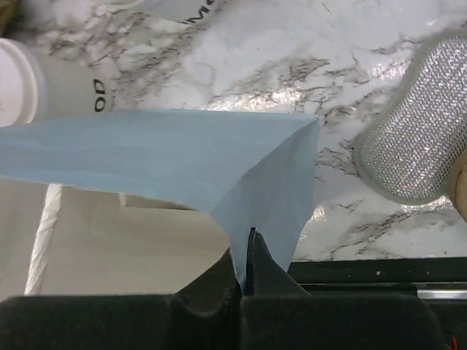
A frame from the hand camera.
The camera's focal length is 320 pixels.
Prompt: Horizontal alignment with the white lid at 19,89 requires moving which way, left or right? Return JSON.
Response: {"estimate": "left"}

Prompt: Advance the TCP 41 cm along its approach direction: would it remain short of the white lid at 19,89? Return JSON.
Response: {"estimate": false}

